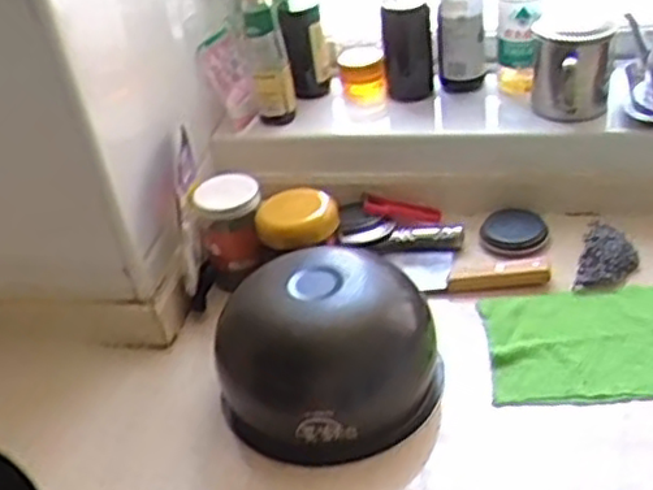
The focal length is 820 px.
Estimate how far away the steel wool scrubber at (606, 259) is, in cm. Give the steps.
Edge pixels: (599, 220), (599, 288)
Actual span ≈ 8.0 cm
Span in pixels = 288 − 220 = 68 px
Depth = focal length × actual span / span in pixels = 820 × 8.0 / 68 = 96.5 cm
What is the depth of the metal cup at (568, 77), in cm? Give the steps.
Edge pixels: (570, 22), (570, 122)
Actual span ≈ 12.5 cm
Span in pixels = 122 − 22 = 100 px
Depth = focal length × actual span / span in pixels = 820 × 12.5 / 100 = 102.5 cm
